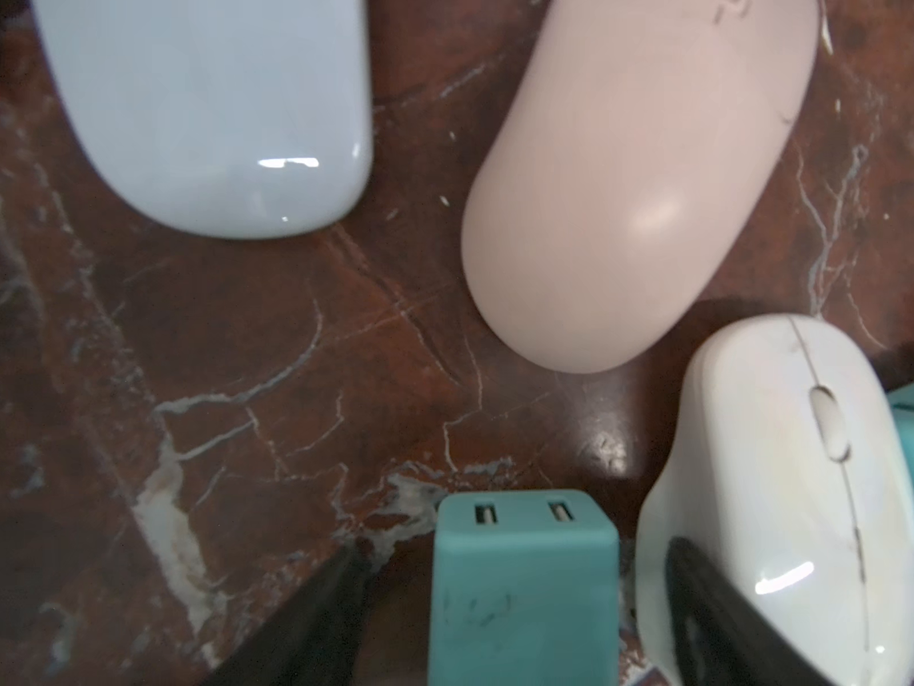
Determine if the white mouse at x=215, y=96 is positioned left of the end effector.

Yes

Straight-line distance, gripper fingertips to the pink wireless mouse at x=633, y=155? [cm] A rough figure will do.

About 9 cm

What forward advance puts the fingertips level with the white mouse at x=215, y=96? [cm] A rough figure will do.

About 2 cm

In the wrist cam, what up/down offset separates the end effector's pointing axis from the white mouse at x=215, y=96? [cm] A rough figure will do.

9 cm up

